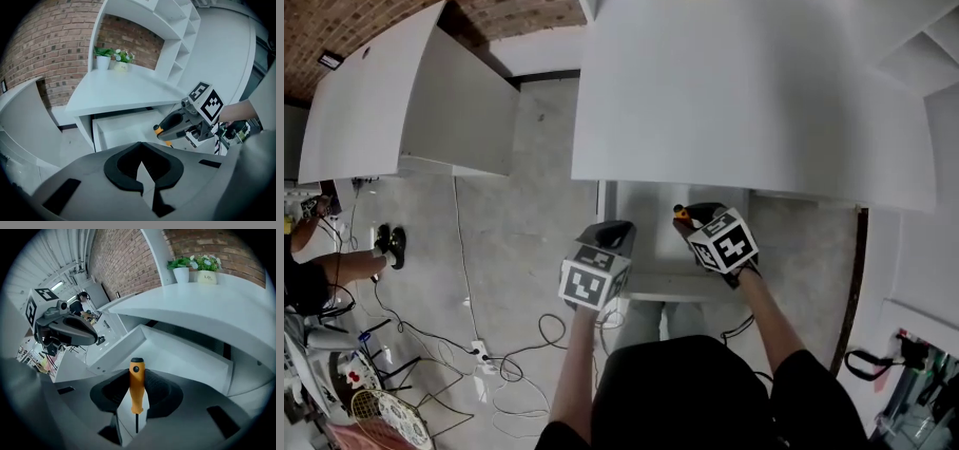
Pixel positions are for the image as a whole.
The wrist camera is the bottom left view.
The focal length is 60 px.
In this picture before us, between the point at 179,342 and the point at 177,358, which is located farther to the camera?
the point at 177,358

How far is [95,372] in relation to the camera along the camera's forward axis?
222mm

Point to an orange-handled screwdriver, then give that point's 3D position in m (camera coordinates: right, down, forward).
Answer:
(137, 388), at (0.000, 0.082, 0.093)

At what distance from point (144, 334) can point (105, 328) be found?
2.392 metres

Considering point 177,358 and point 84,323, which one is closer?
point 84,323

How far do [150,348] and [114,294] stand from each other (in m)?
1.827

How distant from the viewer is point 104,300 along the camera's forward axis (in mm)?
1799

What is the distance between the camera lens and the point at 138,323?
31.7 cm

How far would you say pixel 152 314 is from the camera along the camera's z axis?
0.253ft

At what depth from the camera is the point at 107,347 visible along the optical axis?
1.399 metres

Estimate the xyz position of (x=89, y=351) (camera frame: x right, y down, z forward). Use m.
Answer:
(-1.262, 0.338, 1.481)

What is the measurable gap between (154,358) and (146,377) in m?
0.157

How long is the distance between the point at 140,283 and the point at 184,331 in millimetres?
895

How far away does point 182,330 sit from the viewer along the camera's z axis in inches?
11.20

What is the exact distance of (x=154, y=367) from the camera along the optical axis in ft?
0.704

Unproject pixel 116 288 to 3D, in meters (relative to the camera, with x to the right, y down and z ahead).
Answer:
(-0.479, -1.138, 1.236)

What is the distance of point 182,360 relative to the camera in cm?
18.9

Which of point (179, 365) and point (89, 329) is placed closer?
point (89, 329)

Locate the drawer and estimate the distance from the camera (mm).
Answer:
[172, 354], 220 mm
